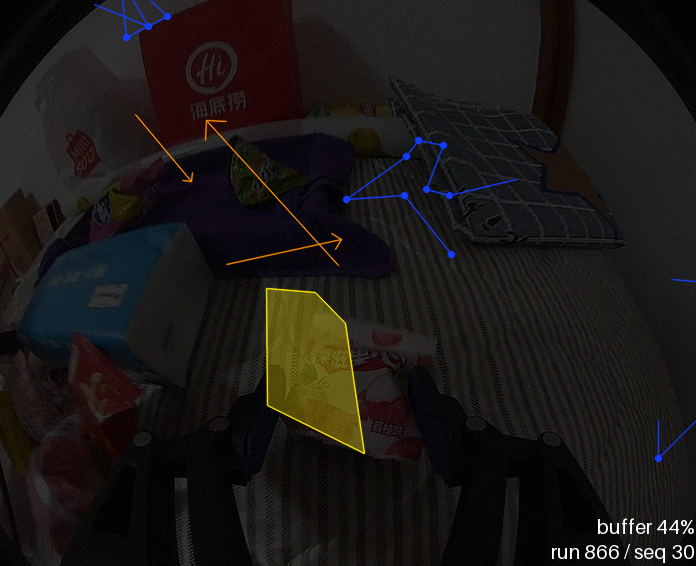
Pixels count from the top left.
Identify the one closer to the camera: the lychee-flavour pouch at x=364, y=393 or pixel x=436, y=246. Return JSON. {"answer": "lychee-flavour pouch at x=364, y=393"}
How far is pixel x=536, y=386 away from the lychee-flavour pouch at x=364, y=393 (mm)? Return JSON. {"answer_mm": 109}
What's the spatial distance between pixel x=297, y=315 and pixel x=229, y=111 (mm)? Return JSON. {"answer_mm": 339}
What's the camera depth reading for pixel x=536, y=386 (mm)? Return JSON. {"answer_mm": 123}
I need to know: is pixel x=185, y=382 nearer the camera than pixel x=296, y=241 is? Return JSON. {"answer": true}
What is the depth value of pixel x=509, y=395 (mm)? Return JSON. {"answer_mm": 122}
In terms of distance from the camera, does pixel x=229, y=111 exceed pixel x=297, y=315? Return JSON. {"answer": true}
